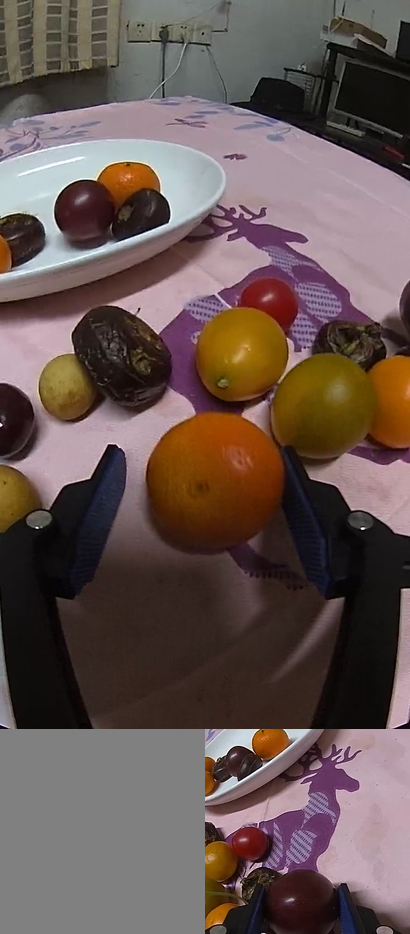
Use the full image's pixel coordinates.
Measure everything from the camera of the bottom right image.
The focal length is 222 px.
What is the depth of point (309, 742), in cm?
21.9
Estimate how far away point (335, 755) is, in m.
0.226
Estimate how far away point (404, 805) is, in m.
0.154
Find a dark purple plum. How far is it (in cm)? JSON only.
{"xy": [301, 905], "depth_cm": 10.2}
